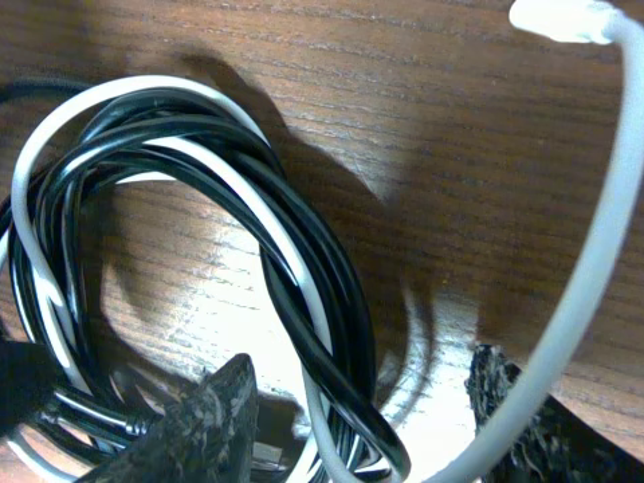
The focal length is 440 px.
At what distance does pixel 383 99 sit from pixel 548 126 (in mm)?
35

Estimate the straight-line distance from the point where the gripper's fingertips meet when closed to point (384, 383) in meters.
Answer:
0.017

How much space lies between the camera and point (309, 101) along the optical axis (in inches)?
3.92

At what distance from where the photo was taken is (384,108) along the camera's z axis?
0.310ft

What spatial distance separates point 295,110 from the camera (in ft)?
0.331

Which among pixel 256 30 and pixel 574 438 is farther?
pixel 256 30

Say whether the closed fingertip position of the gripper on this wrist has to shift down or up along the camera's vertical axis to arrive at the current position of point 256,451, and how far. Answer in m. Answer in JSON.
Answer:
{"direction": "down", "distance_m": 0.025}

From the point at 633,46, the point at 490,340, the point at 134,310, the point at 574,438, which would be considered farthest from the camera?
the point at 134,310

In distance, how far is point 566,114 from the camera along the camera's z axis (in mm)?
84

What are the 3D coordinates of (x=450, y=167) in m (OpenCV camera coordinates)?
(0.028, -0.016, 0.093)

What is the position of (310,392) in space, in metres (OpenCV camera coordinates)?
(-0.002, 0.033, 0.097)

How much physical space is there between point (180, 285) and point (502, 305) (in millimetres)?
83

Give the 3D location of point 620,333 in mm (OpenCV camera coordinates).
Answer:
(65, 20, 89)

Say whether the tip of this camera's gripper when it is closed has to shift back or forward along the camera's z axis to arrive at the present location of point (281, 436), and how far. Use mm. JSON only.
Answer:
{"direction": "forward", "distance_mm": 28}

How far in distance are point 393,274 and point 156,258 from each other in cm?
6.5

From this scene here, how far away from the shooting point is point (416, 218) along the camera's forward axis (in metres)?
0.098

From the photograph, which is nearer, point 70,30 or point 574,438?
point 574,438

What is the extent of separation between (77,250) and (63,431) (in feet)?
0.182

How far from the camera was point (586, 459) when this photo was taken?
5.2cm

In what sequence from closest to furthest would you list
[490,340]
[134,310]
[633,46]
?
1. [633,46]
2. [490,340]
3. [134,310]

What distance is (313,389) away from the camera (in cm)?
9.7

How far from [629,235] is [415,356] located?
5.4 centimetres

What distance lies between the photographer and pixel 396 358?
0.107m

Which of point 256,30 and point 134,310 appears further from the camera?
point 134,310

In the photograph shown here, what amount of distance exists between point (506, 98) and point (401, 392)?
73mm

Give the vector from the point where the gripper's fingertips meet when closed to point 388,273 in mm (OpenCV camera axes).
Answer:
(9, -27, 8)

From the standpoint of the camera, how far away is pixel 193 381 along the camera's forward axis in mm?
128
